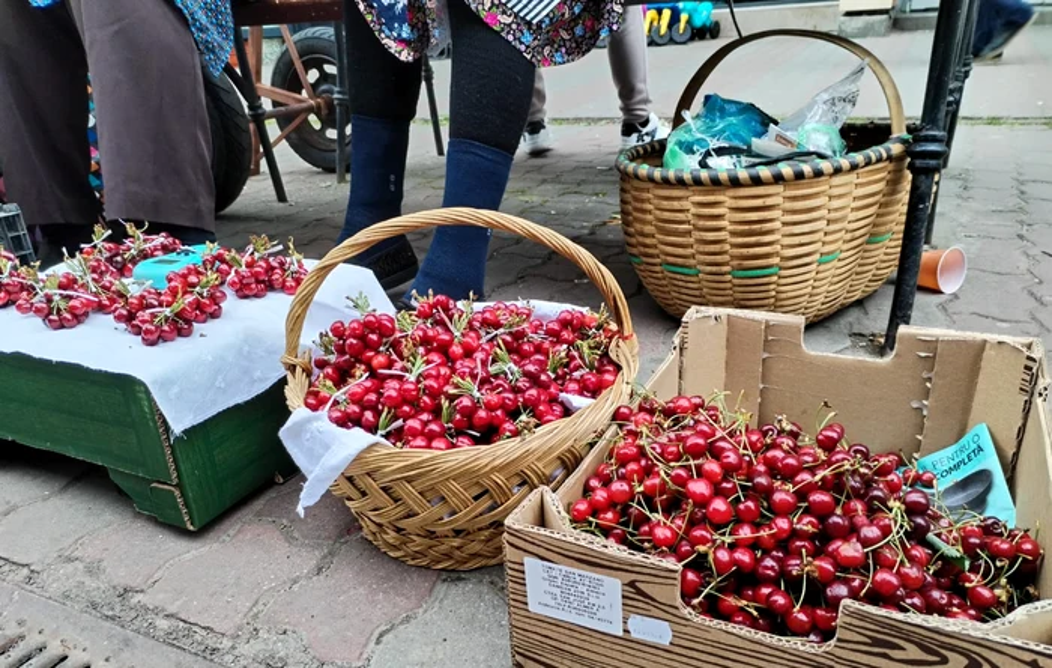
Give an estimate of the overall length of the pile of red cherry seen at column 795, row 522. Report lengths in cm.

about 35.7 cm

Which is further into the scene, the plastic bag seen at column 714, row 131 or the wicker basket seen at column 463, row 477?

the plastic bag

Is the black shoe seen at column 392, row 265 farther from the camera than the basket handle seen at column 438, row 221, or is it the other way around?

the black shoe

Tell me the width of the wicker basket seen at column 463, row 477 in the real world. Report lengths in cm.

about 32.5 cm

What is the depth value of the pile of red cherry seen at column 795, row 522? Report lengths in cm.

about 84.9 cm

